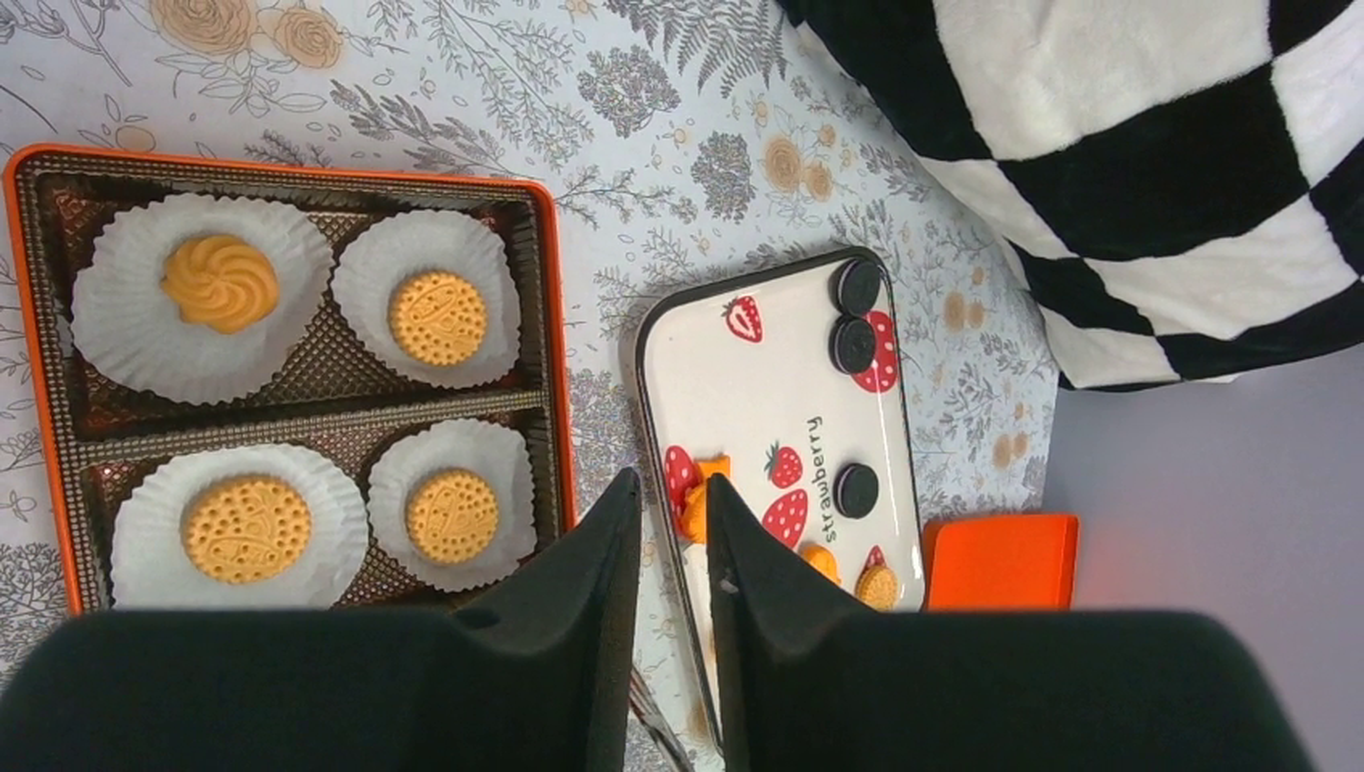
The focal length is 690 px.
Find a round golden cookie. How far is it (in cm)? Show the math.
Location: (248, 523)
Edge pixels: (246, 476), (246, 583)
Size in pixels = 583 - 476 = 107 px
Physical size ≈ 4.8 cm
Distance = focal length * physical size / size in pixels = 690 * 4.8 / 107 = 31.0 cm
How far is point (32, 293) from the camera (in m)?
0.239
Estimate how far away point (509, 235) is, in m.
0.362
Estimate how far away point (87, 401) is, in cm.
26.9
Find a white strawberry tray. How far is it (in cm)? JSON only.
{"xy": [750, 398], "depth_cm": 50.8}
